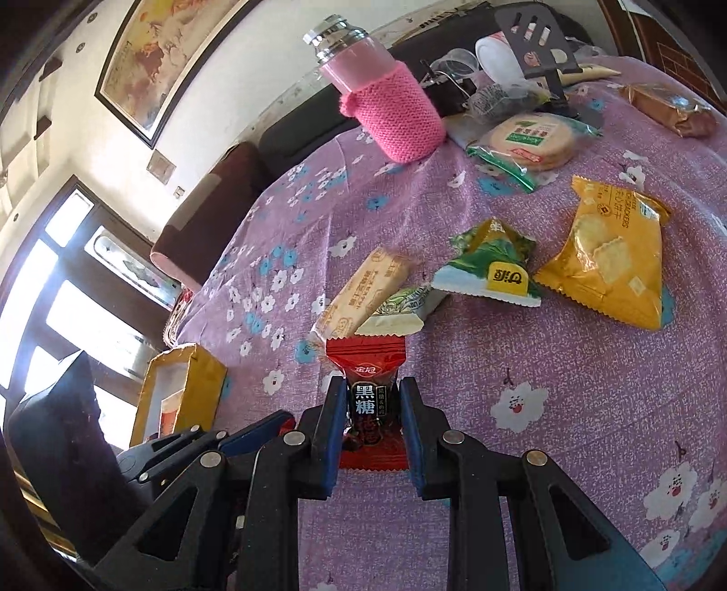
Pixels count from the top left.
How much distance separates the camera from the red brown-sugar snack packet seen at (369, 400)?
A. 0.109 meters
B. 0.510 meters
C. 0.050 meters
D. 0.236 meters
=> A
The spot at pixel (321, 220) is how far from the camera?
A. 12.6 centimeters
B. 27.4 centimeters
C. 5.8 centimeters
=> B
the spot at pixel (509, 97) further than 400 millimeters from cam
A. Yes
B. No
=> B
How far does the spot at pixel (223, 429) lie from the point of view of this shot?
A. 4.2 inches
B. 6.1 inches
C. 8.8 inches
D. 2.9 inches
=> C
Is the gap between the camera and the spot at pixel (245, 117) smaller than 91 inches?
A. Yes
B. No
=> A
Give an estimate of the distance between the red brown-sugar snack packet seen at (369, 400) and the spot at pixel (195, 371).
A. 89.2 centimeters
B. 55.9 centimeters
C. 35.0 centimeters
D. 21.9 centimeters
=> D
